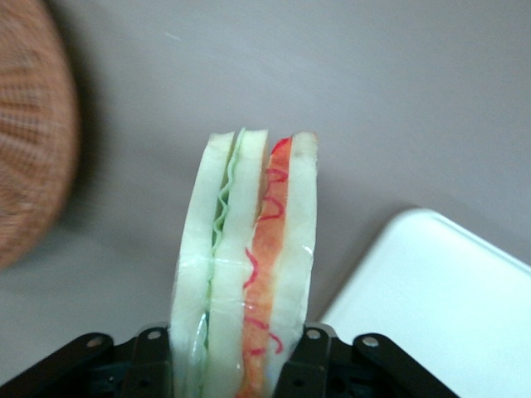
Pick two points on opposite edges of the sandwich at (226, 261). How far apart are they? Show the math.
Real span: about 4.9 cm
Endpoints: (179, 256), (310, 272)
Span in the image = sqrt((310 - 179)^2 + (272 - 256)^2) = 132 px
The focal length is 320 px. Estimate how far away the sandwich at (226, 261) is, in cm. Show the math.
Depth = focal length * real span / span in the image = 320 * 4.9 / 132 = 11.9 cm
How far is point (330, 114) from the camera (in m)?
0.276
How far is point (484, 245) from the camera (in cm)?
30.1
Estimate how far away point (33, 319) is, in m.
0.333
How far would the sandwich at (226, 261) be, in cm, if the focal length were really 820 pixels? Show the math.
Depth = focal length * real span / span in the image = 820 * 4.9 / 132 = 30.4 cm
